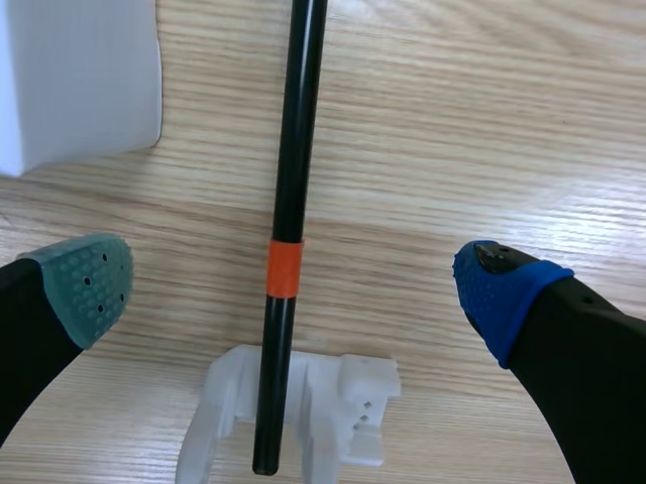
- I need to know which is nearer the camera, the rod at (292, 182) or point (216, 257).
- The rod at (292, 182).
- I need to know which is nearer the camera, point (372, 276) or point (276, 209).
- Point (276, 209).
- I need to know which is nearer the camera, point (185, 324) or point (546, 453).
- Point (185, 324).
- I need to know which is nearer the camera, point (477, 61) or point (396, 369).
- Point (477, 61).
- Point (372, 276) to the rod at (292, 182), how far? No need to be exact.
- Roughly 0.06 meters.
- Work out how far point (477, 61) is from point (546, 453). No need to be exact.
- Roughly 0.21 meters.
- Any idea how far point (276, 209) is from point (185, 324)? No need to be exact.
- Roughly 0.08 meters.
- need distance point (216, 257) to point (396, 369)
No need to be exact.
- Roughly 0.10 meters.
